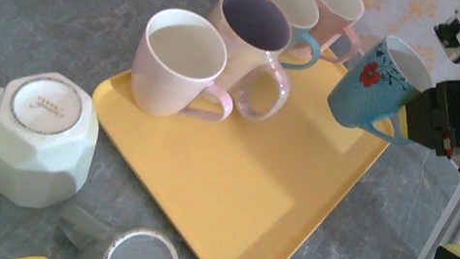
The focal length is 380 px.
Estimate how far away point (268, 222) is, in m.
0.43
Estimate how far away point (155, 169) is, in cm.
39.8
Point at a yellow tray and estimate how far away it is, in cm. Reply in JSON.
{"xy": [245, 188], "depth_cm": 43.7}
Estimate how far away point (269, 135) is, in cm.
48.9
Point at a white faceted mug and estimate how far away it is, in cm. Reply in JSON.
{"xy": [40, 122], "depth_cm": 26.1}
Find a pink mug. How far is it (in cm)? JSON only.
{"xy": [340, 3], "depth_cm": 52.4}
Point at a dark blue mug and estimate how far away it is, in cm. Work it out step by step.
Location: (390, 76)
Edge pixels: (364, 130), (400, 39)
Size in pixels = sqrt((400 - 364)^2 + (130 - 39)^2) = 98 px
Real size ≈ 11.4 cm
Depth = focal length * real size / size in pixels = 380 * 11.4 / 98 = 44.2 cm
